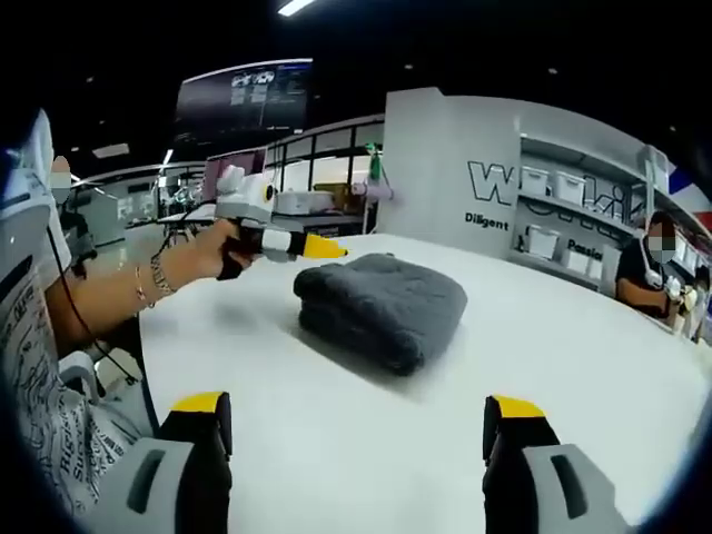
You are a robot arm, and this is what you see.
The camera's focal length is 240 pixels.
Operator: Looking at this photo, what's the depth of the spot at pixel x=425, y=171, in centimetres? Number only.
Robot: 253.5
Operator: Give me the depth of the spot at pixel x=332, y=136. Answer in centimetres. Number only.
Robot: 377.5
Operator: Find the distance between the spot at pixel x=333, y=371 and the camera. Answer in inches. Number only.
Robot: 9.2
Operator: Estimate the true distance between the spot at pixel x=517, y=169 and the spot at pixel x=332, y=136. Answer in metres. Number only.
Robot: 3.476
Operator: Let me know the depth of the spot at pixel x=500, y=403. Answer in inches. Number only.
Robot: 3.3
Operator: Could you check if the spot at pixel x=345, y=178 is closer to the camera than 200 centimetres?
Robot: no
